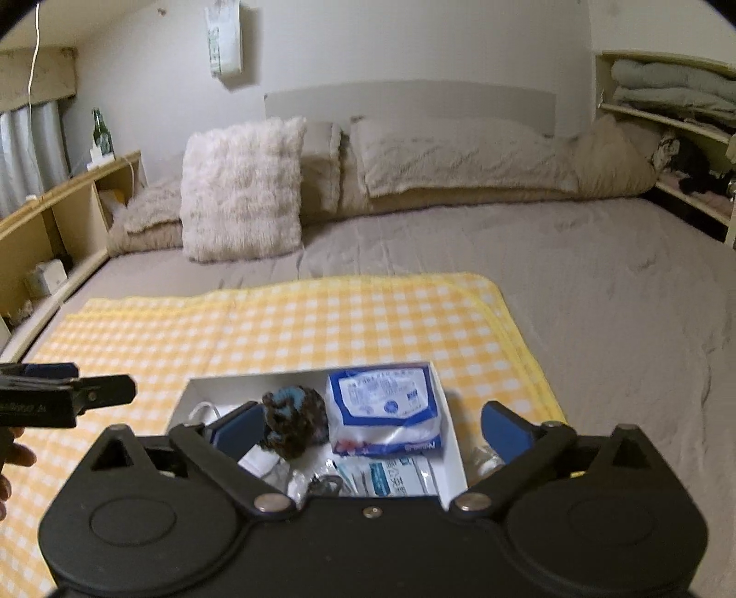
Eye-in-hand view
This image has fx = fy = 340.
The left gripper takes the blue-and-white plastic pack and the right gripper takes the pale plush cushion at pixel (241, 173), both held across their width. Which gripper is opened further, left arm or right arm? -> right arm
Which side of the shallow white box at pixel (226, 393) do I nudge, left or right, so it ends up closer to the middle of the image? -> left
